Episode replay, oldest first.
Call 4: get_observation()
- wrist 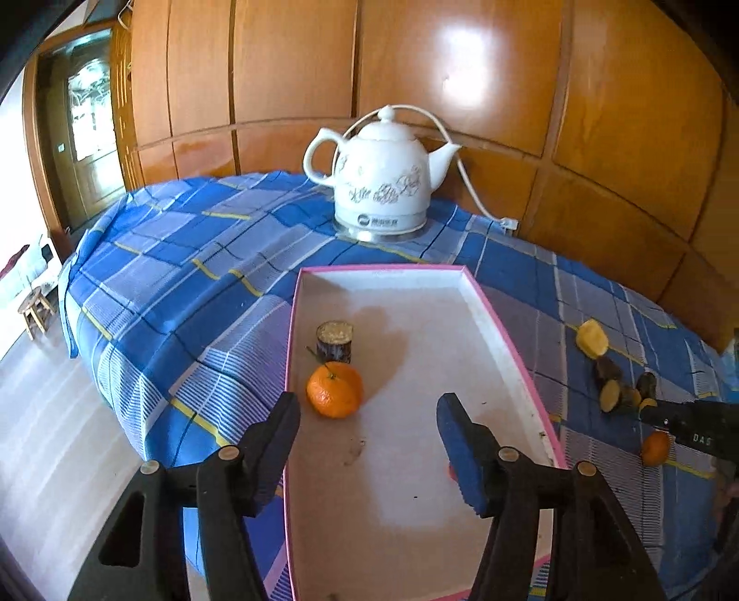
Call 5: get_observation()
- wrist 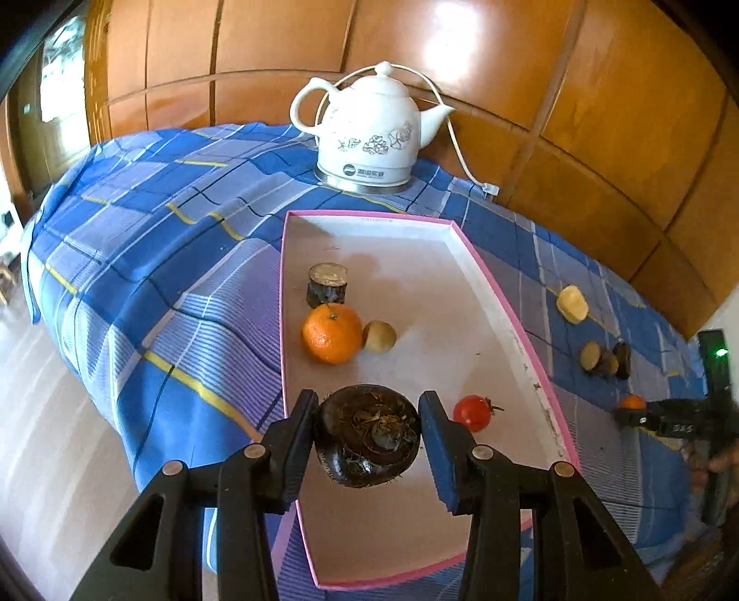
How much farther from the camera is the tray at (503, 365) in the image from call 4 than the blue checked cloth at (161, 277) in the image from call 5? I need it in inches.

1.5 inches

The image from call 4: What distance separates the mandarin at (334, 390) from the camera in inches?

approx. 7.4 inches

